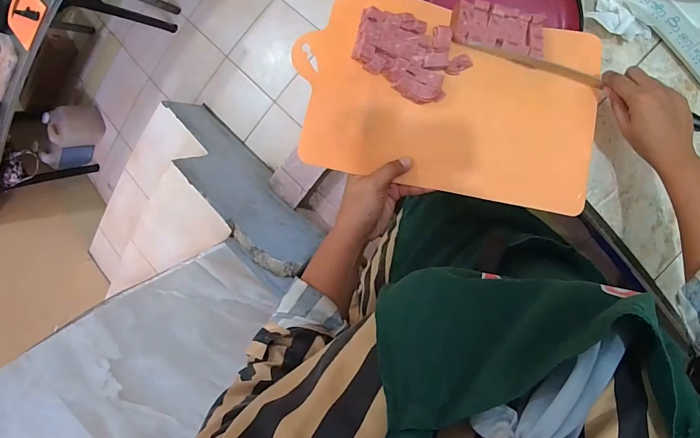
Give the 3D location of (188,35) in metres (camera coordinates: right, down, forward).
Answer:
(-0.688, -0.743, 1.448)

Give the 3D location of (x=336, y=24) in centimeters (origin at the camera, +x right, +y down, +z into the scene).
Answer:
(-2.3, -21.9, 42.2)

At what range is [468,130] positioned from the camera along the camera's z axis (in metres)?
0.45

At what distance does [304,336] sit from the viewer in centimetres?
40.8

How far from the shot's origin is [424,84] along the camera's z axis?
44.7 cm

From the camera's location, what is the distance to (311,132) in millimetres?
426

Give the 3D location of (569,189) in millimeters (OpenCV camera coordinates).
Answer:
(249, -38, 416)

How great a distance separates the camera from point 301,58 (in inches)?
16.09

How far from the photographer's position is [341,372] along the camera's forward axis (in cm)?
22.9

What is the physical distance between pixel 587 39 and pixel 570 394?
0.43 m

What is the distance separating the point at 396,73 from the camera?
44.1cm

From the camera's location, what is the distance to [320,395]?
0.21m

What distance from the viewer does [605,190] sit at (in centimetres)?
46.4

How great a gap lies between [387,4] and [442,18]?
2.89 inches

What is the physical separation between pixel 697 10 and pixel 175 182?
1121mm
